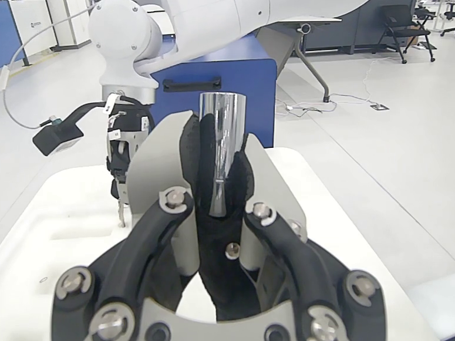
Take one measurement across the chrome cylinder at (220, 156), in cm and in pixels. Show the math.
Physical size ≈ 5.4 cm
Opposite edges: (218, 217), (223, 92)
Size in the image = √((223 - 218)² + (217 - 92)²) = 125 px
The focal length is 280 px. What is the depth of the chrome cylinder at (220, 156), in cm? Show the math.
Depth = focal length × physical size / size in the image = 280 × 5.4 / 125 = 12.1 cm
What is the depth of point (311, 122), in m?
2.290
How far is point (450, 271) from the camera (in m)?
1.053
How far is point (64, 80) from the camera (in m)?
3.826
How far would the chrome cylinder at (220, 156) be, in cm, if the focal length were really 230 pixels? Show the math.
Depth = focal length × physical size / size in the image = 230 × 5.4 / 125 = 9.9 cm
